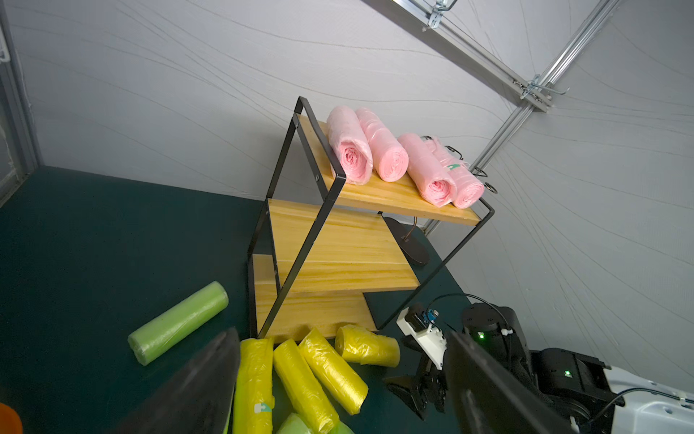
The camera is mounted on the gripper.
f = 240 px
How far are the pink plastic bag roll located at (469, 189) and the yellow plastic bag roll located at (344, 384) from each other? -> Straight line: 0.361 metres.
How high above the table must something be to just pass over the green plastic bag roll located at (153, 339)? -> It reaches 0.043 metres.
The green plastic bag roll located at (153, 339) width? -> 0.048 metres wide.
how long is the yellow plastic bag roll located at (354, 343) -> 0.141 metres or so.
